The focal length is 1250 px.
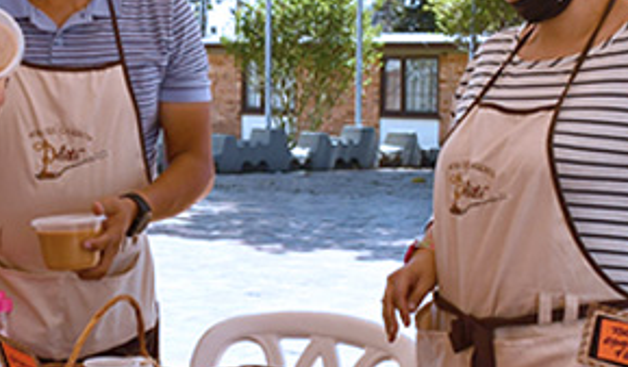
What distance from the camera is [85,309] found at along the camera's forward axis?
8.16ft

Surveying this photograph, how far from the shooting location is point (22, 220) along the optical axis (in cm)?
246

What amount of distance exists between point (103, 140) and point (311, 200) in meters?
12.5

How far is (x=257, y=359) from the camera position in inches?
262

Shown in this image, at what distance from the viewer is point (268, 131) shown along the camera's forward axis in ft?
62.6

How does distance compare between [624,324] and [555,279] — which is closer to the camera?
[624,324]

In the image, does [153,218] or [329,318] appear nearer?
[153,218]

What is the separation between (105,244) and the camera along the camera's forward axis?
91.1 inches

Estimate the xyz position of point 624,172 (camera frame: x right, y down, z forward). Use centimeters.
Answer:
(55, -2, 231)

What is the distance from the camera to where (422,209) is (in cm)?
1436

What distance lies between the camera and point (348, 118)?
2627 cm

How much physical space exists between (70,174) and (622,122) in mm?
1052

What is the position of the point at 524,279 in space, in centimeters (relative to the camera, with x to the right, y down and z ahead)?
(38, 17, 233)

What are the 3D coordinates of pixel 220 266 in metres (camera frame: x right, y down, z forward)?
(-0.74, 0.65, 9.88)

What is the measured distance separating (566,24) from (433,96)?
25.1 meters

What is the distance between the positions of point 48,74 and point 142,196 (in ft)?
1.03

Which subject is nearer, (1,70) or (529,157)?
(1,70)

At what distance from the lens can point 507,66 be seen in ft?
8.41

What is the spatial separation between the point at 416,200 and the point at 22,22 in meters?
13.0

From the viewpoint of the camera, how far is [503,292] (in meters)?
2.36

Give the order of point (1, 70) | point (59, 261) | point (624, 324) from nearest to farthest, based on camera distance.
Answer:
point (624, 324) < point (1, 70) < point (59, 261)

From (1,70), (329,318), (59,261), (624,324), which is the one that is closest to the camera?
(624,324)

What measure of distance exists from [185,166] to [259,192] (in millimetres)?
13393
